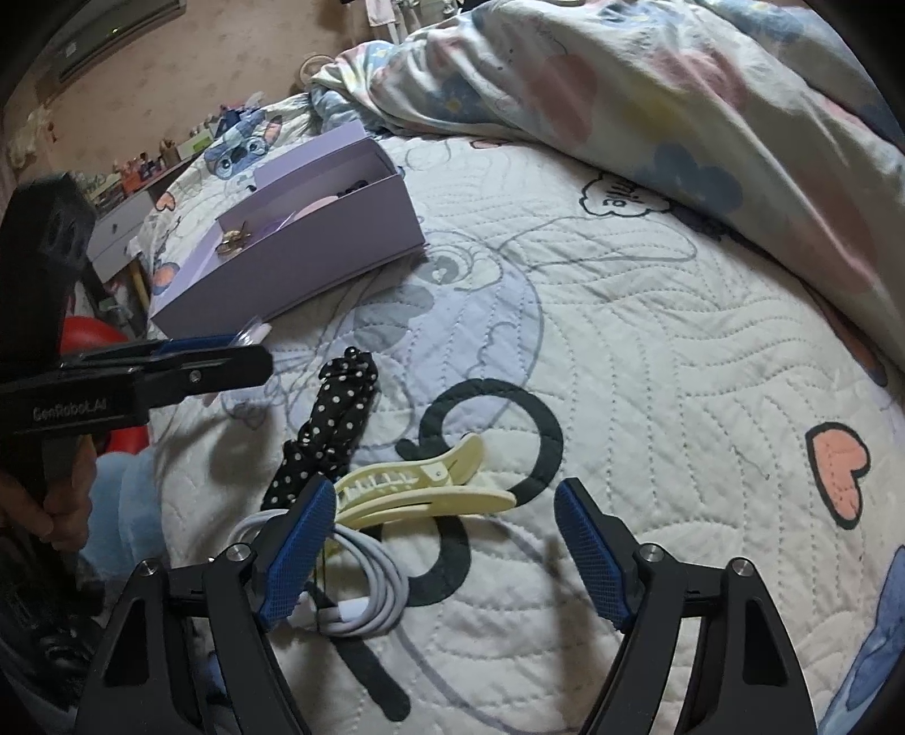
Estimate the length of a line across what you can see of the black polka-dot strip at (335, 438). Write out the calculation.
True size ≈ 2.7 cm
Opposite edges: (302, 425), (354, 446)
Apparent size = √((354 − 302)² + (446 − 425)²) = 56 px
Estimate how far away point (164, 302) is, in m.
0.216
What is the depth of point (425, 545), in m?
0.129
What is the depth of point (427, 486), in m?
0.131
